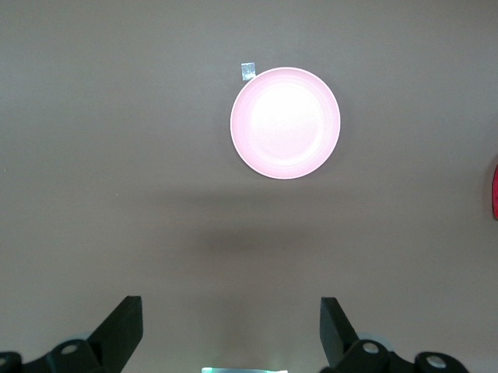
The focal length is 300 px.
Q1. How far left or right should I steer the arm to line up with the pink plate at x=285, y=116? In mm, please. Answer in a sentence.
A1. Centering the tool tip on the pink plate at x=285, y=116 calls for a sideways translation of 73 millimetres right.

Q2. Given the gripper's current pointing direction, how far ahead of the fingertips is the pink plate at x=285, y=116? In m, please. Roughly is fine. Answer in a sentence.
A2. The forward offset of the pink plate at x=285, y=116 from the gripper's fingertips along the gripper's axis is 0.41 metres.

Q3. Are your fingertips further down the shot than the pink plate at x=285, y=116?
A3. Yes.

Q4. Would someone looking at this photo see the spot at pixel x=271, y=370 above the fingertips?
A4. No.

